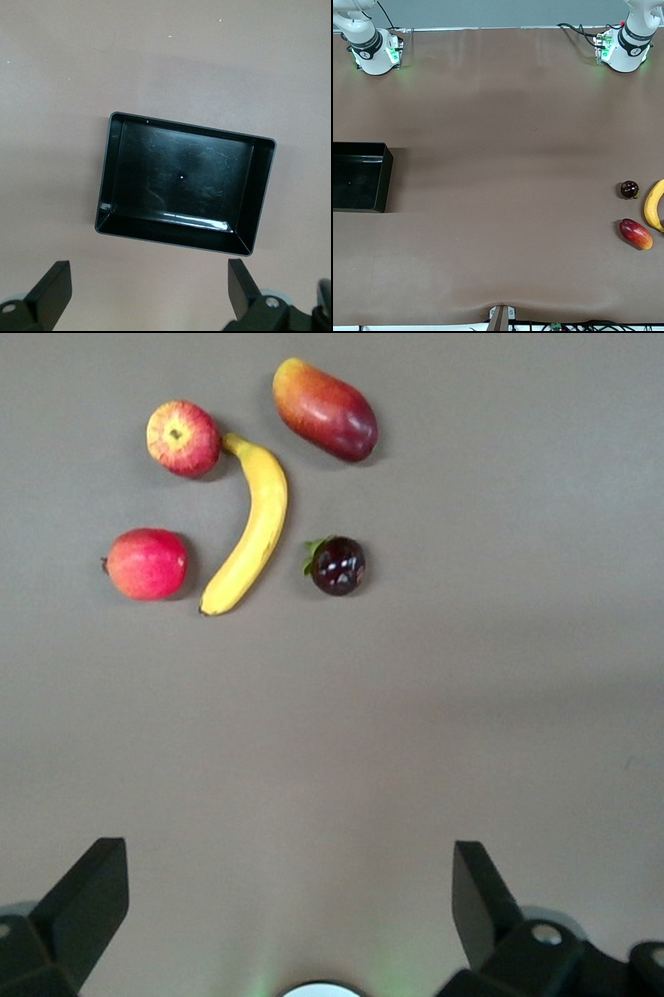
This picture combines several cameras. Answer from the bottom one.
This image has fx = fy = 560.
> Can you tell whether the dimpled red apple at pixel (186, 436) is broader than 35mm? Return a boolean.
true
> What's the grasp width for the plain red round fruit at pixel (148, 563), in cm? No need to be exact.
8cm
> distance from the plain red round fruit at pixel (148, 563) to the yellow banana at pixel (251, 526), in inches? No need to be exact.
4in
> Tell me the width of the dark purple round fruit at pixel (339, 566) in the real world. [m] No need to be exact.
0.06m
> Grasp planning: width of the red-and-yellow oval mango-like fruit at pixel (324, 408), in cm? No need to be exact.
6cm
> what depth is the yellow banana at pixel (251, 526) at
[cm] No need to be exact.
57cm
